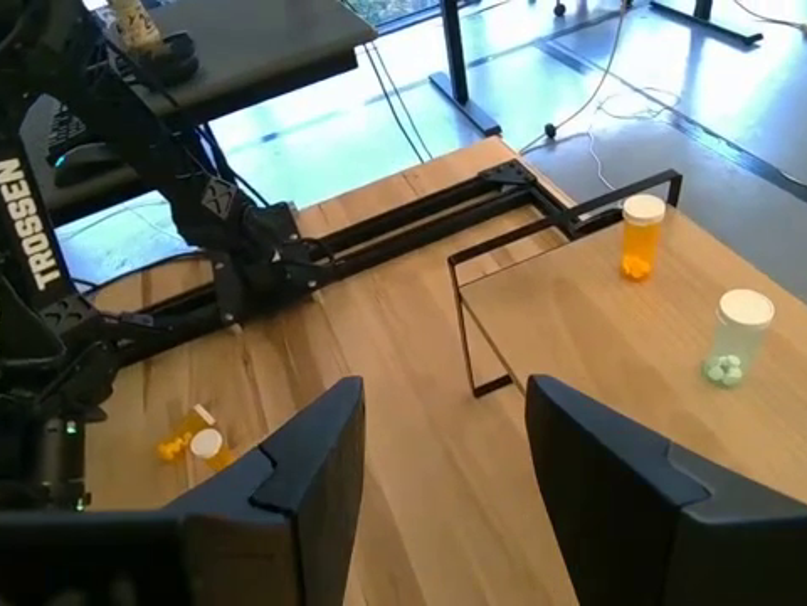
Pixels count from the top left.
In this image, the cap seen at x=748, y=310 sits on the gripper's right.
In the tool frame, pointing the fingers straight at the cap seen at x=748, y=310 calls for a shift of 18cm to the right and 5cm down.
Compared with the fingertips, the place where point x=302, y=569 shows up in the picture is lower.
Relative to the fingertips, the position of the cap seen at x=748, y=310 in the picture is higher.
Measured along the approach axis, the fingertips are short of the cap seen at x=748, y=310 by 18cm.
